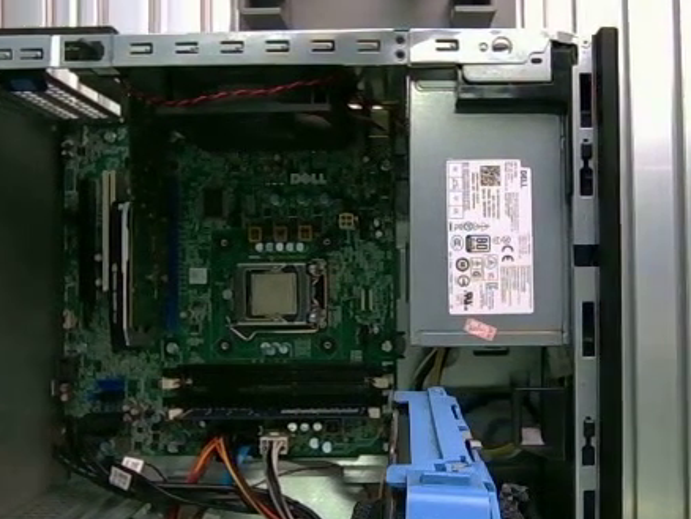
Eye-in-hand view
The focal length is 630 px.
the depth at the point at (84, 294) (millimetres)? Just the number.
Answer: 467
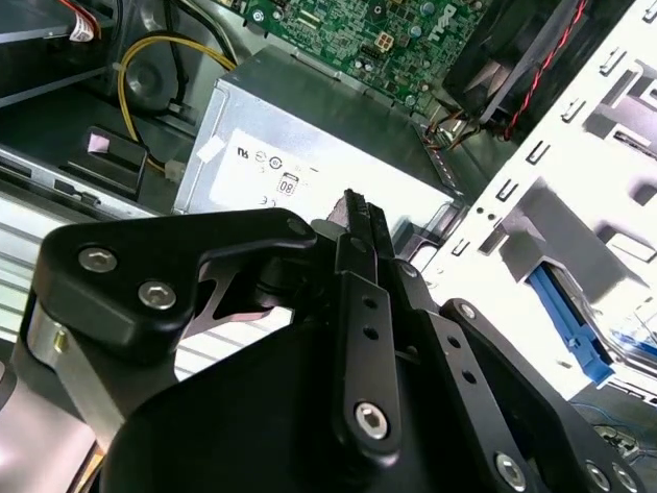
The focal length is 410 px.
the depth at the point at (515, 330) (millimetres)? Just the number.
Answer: 475
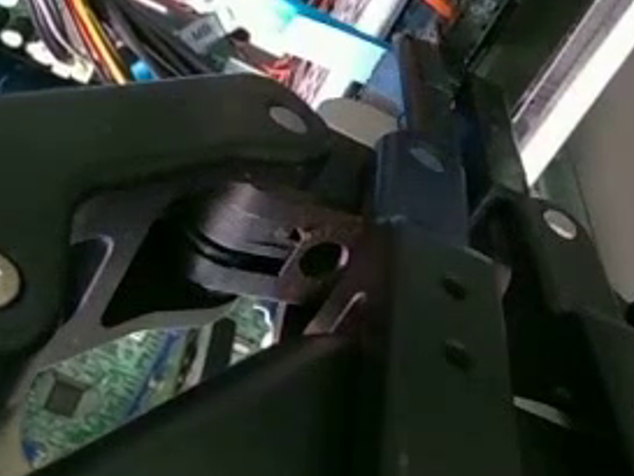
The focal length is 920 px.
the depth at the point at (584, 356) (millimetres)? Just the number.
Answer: 96
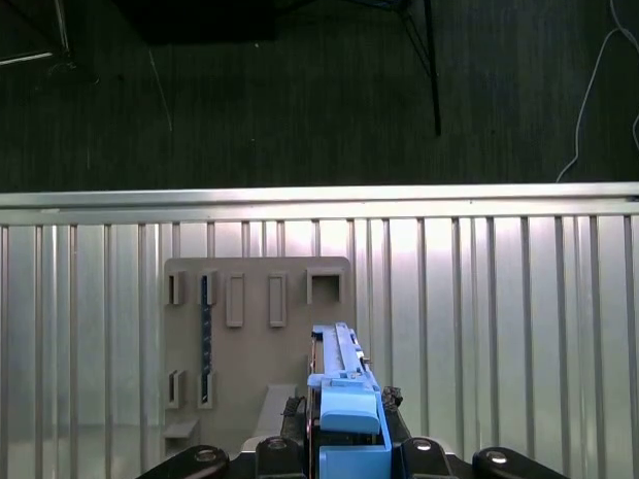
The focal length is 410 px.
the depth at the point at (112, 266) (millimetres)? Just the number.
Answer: 457
